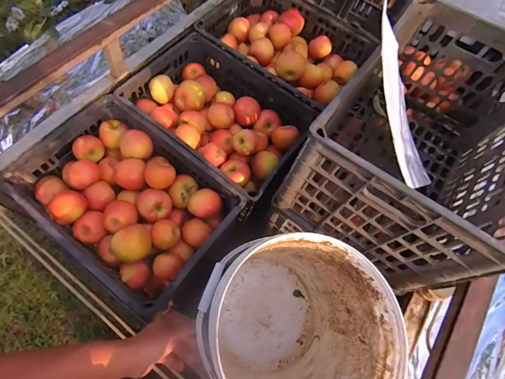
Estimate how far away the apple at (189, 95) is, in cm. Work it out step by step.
Endpoints: (189, 79), (189, 110)
Real span ≈ 9.1 cm
Span in the image = 110 − 79 = 31 px
Focal length ≈ 280 px
Distance from the camera = focal length × real span / span in the image = 280 × 9.1 / 31 = 82.2 cm
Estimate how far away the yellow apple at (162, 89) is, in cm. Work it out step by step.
Endpoints: (162, 74), (162, 104)
Real span ≈ 8.9 cm
Span in the image = 104 − 74 = 30 px
Distance from the camera = focal length × real span / span in the image = 280 × 8.9 / 30 = 83.1 cm
